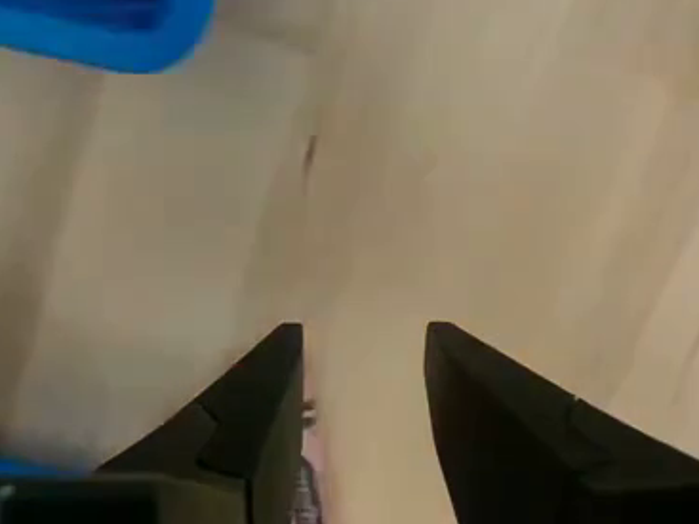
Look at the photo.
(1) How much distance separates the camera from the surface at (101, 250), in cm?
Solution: 13.4 cm from the camera.
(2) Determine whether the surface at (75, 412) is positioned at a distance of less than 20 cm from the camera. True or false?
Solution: True.
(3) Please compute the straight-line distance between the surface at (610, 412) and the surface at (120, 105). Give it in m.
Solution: They're about 0.133 m apart.
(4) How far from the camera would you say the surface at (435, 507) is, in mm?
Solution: I'd estimate 157 mm.
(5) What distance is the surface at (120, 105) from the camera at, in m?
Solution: Roughly 0.126 m from the viewpoint.
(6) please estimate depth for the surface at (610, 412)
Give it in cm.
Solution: I'd estimate 15.3 cm.
